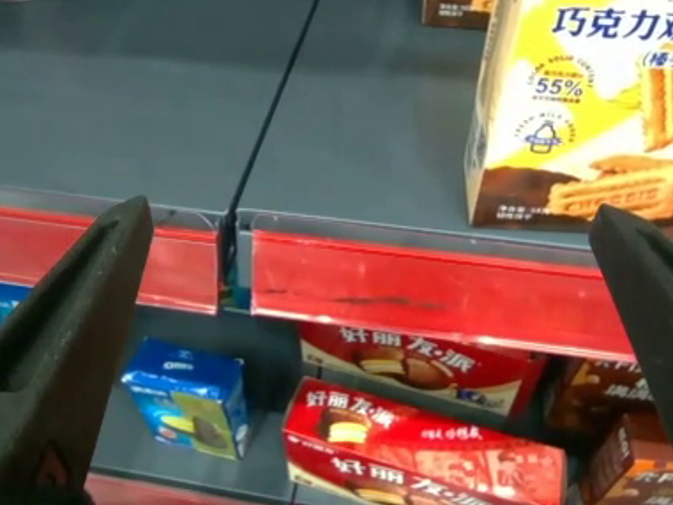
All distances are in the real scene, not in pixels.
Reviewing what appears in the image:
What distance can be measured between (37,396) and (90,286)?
0.072ft

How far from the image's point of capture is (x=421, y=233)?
258 millimetres

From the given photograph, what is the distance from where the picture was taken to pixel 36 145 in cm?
29.8

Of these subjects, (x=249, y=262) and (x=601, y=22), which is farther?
(x=249, y=262)

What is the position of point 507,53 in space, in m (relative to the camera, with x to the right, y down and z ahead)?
(0.058, -0.068, 0.194)

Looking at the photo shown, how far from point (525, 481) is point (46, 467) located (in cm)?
49.3

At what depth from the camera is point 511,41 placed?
0.623ft

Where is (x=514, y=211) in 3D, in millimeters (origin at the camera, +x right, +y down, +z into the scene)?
(76, -18, 246)

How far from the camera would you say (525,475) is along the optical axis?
1.631 ft

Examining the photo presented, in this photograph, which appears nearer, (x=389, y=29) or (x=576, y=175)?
(x=576, y=175)

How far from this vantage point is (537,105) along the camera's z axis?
20.6 cm

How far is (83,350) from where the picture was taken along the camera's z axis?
86mm

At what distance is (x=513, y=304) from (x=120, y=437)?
520 mm

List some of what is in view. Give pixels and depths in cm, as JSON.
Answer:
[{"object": "yellow-and-brown biscuit box", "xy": [657, 78], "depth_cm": 19.4}, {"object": "red pack", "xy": [426, 449], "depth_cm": 51.0}, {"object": "blue pack", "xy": [188, 403], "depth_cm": 55.1}]

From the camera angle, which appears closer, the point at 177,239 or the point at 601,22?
the point at 601,22

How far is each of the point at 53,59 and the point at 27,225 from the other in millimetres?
132

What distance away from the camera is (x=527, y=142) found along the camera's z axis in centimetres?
21.9

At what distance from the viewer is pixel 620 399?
21.95 inches
